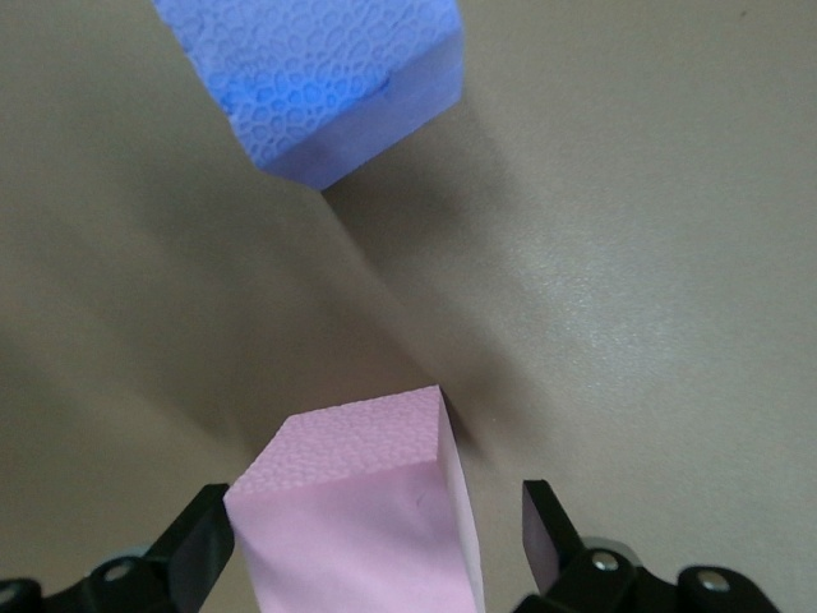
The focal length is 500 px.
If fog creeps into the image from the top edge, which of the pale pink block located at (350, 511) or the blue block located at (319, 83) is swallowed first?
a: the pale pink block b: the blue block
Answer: b
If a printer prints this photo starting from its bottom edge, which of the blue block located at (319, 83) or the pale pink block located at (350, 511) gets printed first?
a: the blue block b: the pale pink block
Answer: b
